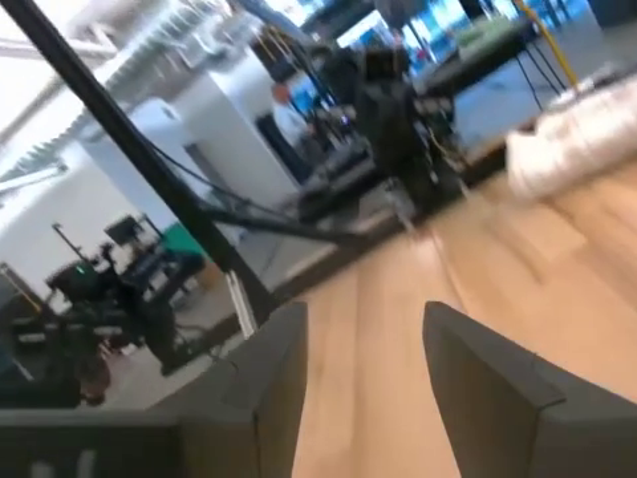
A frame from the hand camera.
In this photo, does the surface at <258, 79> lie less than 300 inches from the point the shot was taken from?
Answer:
yes
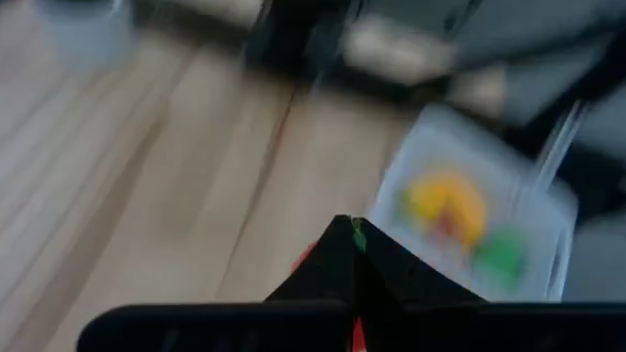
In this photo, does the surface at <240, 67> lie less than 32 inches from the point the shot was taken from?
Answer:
yes
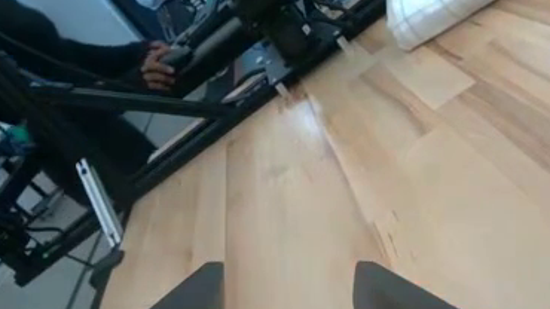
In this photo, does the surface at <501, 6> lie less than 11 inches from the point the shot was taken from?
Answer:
no
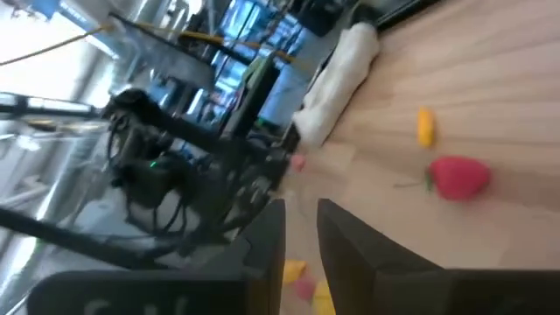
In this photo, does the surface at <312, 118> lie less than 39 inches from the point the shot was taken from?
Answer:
yes
